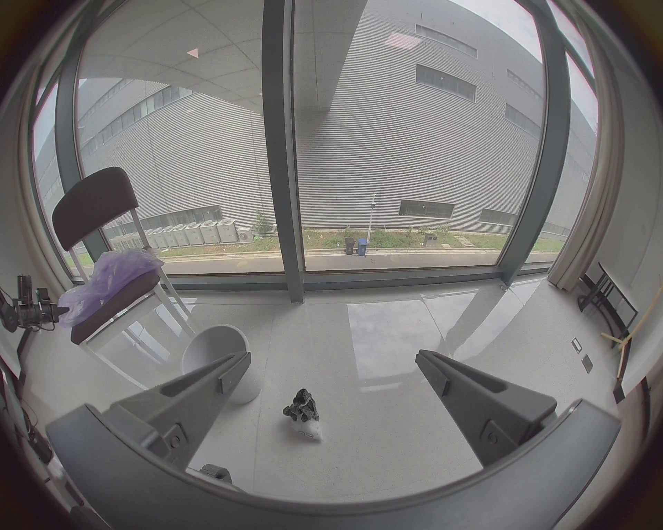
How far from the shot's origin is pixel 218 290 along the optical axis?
95.3 centimetres

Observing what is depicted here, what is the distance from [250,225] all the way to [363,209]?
550mm

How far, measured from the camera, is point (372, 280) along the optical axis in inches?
37.66

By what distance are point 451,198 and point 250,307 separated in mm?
1168

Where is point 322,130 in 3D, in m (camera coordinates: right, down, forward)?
(-0.035, -0.516, 0.586)

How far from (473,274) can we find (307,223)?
1.105m

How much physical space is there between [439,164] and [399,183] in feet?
0.711

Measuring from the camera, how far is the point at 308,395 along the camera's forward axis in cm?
43.8

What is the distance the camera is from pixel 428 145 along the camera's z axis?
2.036 feet

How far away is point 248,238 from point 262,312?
0.380 m

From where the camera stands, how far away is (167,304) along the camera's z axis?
441 mm

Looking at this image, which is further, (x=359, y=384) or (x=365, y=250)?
(x=365, y=250)

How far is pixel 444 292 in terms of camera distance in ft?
3.132

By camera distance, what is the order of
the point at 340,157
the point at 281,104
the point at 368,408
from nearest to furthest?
the point at 281,104, the point at 368,408, the point at 340,157

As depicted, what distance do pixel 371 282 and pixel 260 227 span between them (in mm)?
642

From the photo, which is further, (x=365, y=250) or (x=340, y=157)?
(x=365, y=250)

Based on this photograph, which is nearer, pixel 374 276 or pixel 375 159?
pixel 375 159

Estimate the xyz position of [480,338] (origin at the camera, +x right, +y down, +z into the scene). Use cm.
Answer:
(74.4, 36.2, 68.8)

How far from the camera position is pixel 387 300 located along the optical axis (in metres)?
0.915

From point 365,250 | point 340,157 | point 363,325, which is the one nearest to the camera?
point 340,157

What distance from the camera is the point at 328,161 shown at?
66.1 centimetres

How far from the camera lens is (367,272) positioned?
1.004 meters

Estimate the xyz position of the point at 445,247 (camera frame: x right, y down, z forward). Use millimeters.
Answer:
(671, -108, 938)
